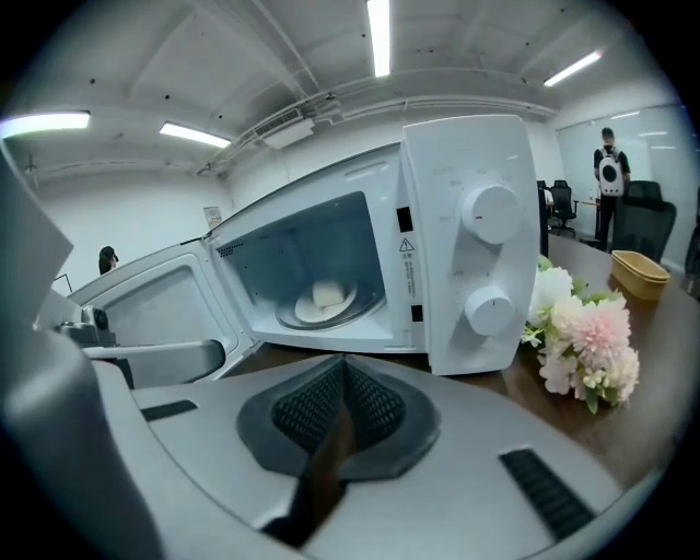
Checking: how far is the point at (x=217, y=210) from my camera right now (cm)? Approx. 324.6 centimeters
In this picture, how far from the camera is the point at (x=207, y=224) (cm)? Approx. 305.1 centimeters
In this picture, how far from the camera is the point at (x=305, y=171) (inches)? Approx. 127.0 inches
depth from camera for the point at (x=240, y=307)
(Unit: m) Approx. 0.293 meters
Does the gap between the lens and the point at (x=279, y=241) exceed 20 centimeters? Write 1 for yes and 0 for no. 1
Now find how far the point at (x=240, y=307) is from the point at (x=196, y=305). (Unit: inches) Approx. 3.3 inches
